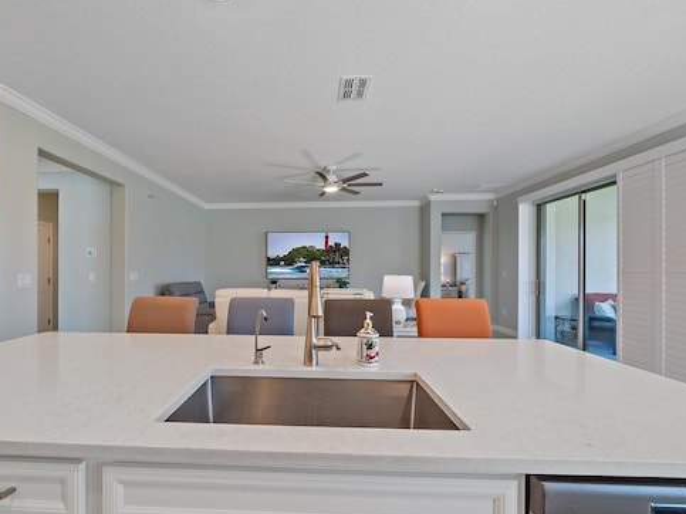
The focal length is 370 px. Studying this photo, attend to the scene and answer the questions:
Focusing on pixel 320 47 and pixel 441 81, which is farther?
pixel 441 81

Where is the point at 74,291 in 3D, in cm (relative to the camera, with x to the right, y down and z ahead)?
(-369, 48, 474)

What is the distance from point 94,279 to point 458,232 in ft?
21.2

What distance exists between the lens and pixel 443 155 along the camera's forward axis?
452cm

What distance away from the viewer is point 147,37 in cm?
198

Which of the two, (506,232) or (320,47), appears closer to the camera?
(320,47)

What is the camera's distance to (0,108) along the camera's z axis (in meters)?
2.53

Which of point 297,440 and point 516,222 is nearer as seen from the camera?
point 297,440

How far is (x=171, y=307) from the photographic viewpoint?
217 cm

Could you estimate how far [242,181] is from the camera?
555 centimetres

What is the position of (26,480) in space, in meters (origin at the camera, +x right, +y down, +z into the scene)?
(-0.63, 0.45, 0.68)

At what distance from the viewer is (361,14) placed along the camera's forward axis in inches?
75.2

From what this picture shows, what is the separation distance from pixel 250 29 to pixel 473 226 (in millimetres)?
6568

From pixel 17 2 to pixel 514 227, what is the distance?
20.8 ft

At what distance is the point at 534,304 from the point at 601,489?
5.90 meters

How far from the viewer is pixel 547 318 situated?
5.85 meters

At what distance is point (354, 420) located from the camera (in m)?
1.26

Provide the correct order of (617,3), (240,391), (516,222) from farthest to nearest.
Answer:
(516,222), (617,3), (240,391)

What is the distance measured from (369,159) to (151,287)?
138 inches

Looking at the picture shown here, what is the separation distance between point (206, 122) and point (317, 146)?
1235mm

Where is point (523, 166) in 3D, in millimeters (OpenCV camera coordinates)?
(2325, -1185, 5121)

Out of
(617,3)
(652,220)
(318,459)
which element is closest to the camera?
(318,459)

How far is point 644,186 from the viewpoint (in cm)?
383
